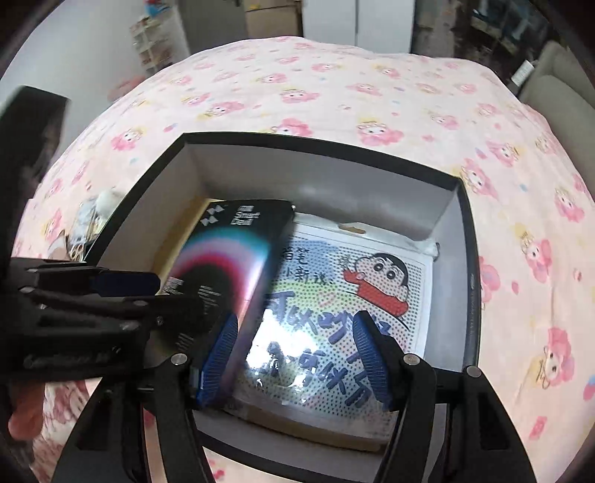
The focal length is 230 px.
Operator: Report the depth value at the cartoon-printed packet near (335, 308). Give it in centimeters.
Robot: Somewhere near 17.6 cm.
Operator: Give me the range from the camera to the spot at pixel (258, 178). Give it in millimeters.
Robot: Approximately 237 mm.
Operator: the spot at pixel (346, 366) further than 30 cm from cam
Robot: No.
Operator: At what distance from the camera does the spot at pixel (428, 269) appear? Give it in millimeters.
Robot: Roughly 188 mm from the viewpoint.
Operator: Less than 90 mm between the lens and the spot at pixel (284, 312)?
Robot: No.
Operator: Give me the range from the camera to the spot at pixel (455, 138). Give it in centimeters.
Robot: Around 31.9 cm.
